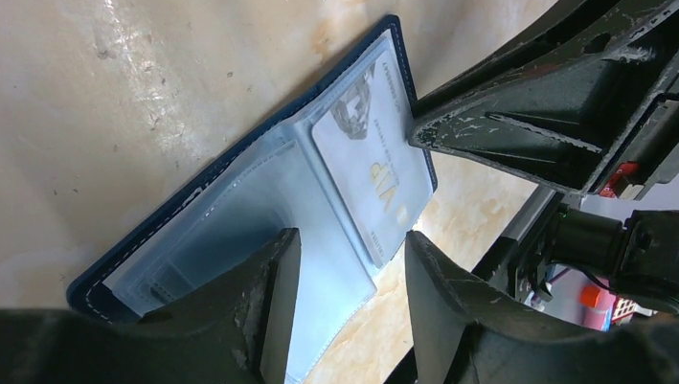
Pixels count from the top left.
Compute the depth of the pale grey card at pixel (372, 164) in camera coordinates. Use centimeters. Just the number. 17.5
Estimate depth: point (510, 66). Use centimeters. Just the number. 17.4
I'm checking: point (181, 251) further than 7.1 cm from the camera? yes
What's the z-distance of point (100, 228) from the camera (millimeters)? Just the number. 112
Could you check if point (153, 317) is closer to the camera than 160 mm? yes
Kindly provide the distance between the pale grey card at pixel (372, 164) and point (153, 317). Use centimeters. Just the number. 11.7
